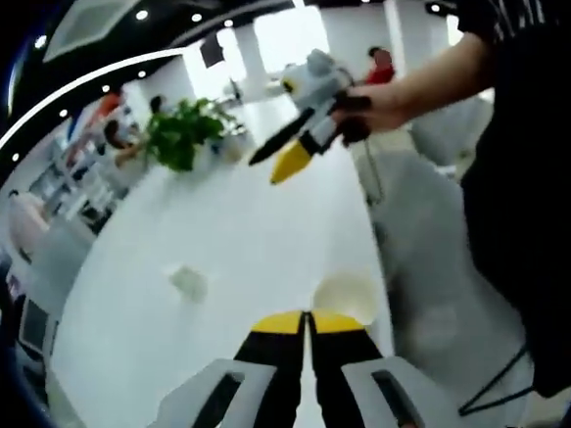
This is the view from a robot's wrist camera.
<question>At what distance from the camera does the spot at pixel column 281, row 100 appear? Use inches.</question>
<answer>60.1 inches</answer>
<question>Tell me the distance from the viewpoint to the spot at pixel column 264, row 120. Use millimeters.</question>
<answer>1134 millimeters</answer>
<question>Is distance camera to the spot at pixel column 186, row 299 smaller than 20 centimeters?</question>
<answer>no</answer>
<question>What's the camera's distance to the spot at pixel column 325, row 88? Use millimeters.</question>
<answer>230 millimeters</answer>
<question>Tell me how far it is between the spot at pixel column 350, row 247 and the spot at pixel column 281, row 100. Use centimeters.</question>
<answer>152.9 centimeters</answer>
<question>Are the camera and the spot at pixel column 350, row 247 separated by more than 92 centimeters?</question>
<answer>no</answer>
